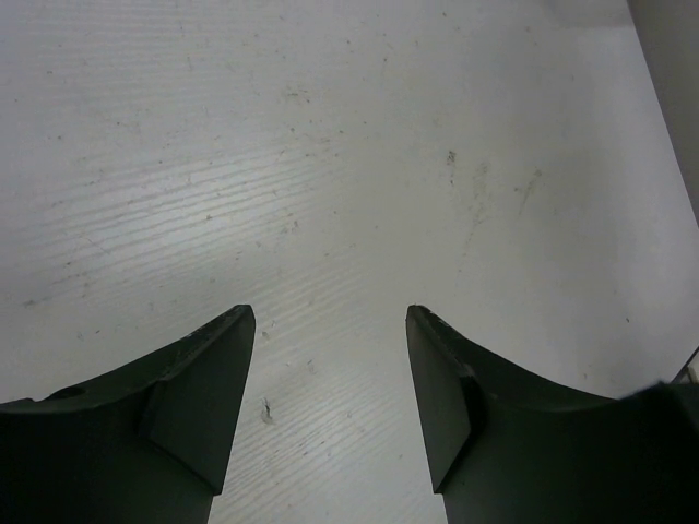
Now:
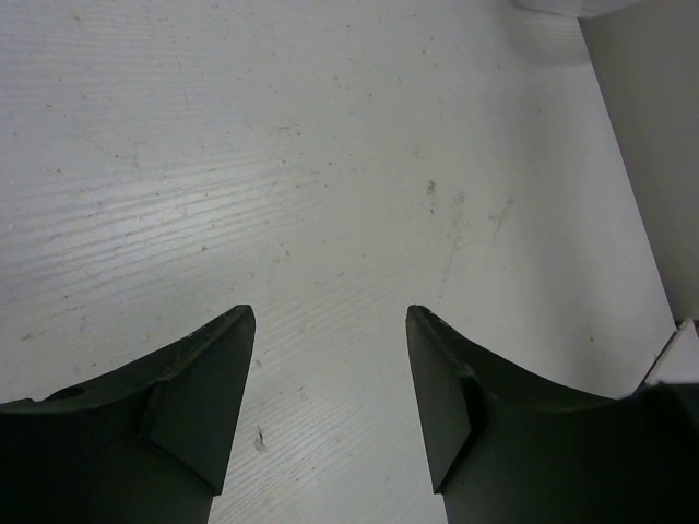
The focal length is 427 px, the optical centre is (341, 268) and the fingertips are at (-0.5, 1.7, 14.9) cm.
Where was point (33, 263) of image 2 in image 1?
[35, 230]
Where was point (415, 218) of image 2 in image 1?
[433, 189]
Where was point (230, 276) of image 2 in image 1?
[236, 246]
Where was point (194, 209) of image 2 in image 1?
[198, 178]
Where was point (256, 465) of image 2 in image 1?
[262, 437]
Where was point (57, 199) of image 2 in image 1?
[58, 166]
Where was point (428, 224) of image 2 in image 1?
[447, 195]
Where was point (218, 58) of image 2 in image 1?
[223, 22]
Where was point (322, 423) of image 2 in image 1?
[332, 397]
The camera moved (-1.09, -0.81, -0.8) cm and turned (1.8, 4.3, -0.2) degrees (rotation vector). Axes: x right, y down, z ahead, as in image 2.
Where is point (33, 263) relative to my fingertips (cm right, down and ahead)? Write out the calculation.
In image 1: (35, 230)
Lens distortion: small
Without the rotation = (35, 230) rotated by (-1.8, -4.3, 0.2) degrees = (-15, 240)
Disparity in x = -15 - 33 = -48 px
Pixels from centre = -15 - 341 = -356 px
Depth = (focal length × move right - pixels from centre × move ahead) / disparity = (427 × (-1.09) - (-356) × (-0.8)) / (-48) = (-465.43 - 284.8) / (-48) = -750.23 / (-48) = 15.6 cm
Right of the camera = (x - centre x) × depth / focal length = (33 - 341) × 15.6 / 427 = -11.3 cm
Down from the camera = (y - centre y) × depth / focal length = (263 - 268) × 15.6 / 427 = -0.2 cm
From the fingertips = (right, down, depth) - fingertips = (-11.3, -0.2, 15.6) - (-0.5, 1.7, 14.9) = (-10.8, -1.9, 0.7) cm
If I closed now, would that point be between the fingertips? no
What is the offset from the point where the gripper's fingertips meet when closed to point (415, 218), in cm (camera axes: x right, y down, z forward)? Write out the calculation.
In image 1: (433, 189)
Lens distortion: small
Without the rotation = (433, 189) rotated by (-1.8, -4.3, 0.2) degrees = (400, 204)
Disparity in x = 400 - 415 = -15 px
Pixels from centre = 400 - 341 = 59 px
Depth = (focal length × move right - pixels from centre × move ahead) / disparity = (427 × (-1.09) - 59 × (-0.8)) / (-15) = (-465.43 - (-47.2)) / (-15) = -418.23 / (-15) = 27.9 cm
Right of the camera = (x - centre x) × depth / focal length = (415 - 341) × 27.9 / 427 = 4.8 cm
Down from the camera = (y - centre y) × depth / focal length = (218 - 268) × 27.9 / 427 = -3.3 cm
From the fingertips = (right, down, depth) - fingertips = (4.8, -3.3, 27.9) - (-0.5, 1.7, 14.9) = (5.3, -5.0, 13.0) cm
If I closed now, would that point be between the fingertips? no
